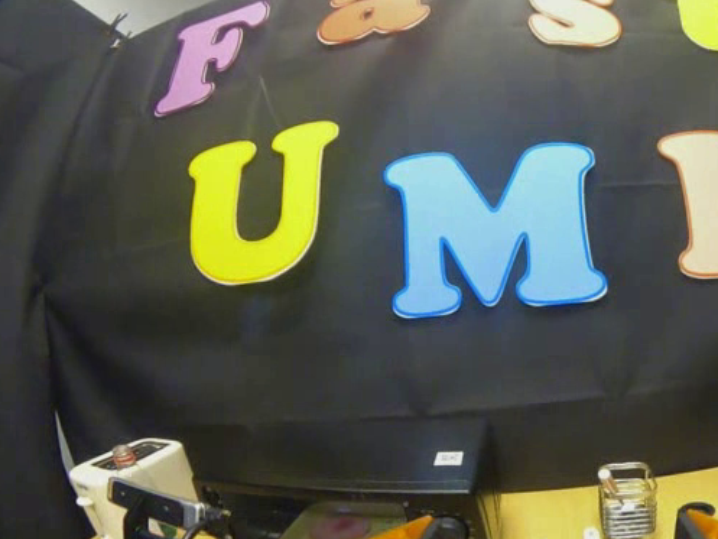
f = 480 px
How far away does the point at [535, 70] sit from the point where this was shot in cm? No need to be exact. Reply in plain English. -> By my estimate, the point at [535, 70] is 68 centimeters from the camera.
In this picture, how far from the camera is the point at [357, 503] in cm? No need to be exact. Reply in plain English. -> The point at [357, 503] is at a depth of 42 centimeters.
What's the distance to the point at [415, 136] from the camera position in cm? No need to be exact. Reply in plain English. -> The picture puts the point at [415, 136] at a depth of 73 centimeters.
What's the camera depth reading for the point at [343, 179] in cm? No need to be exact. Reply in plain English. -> Along the camera's viewing axis, the point at [343, 179] is 76 centimeters out.
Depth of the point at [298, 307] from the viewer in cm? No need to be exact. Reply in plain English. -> Along the camera's viewing axis, the point at [298, 307] is 77 centimeters out.
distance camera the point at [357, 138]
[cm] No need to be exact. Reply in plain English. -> From the viewpoint of this photo, the point at [357, 138] is 76 centimeters away.
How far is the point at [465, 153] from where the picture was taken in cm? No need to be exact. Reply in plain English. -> From the viewpoint of this photo, the point at [465, 153] is 70 centimeters away.
